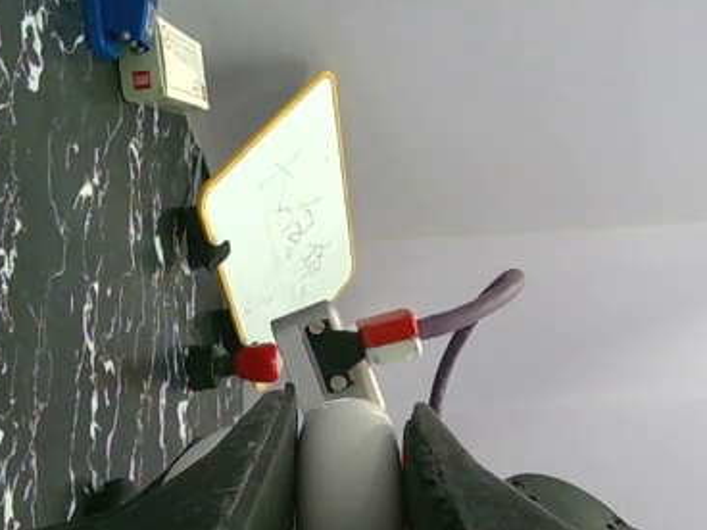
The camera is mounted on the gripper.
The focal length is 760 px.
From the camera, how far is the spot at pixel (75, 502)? 39.4 centimetres.
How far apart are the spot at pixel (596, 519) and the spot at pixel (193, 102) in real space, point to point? 47.5 centimetres.
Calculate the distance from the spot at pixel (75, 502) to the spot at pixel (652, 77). 66.3 centimetres.
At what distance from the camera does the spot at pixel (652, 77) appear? 76.7 centimetres.
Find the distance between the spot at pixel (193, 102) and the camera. 59.8 centimetres.
